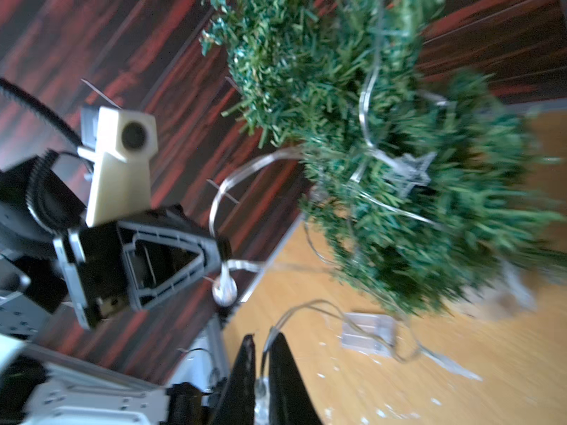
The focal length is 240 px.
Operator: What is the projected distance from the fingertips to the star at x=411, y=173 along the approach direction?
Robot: Approximately 8.8 cm
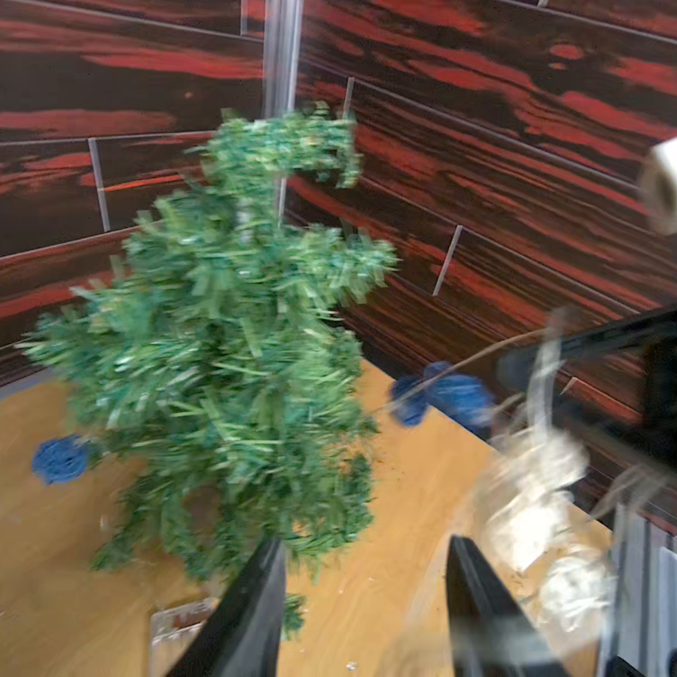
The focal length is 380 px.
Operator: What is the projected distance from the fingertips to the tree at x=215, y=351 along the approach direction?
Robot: Approximately 13.2 cm
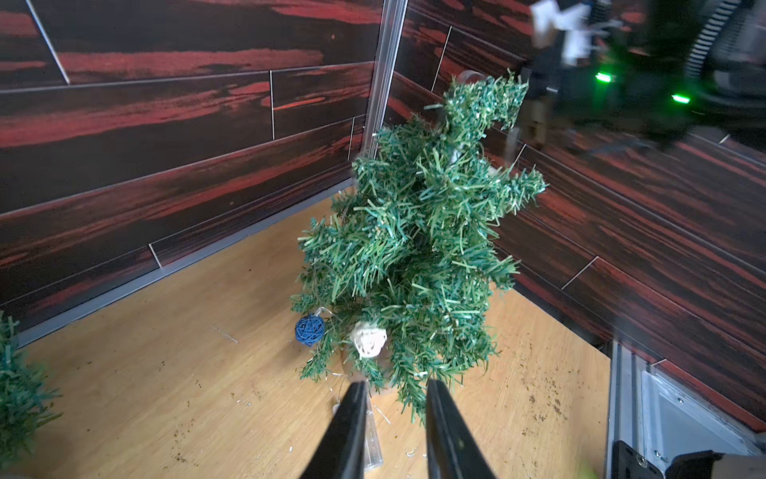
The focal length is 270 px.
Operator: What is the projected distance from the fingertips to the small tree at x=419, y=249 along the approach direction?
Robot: Approximately 14.1 cm
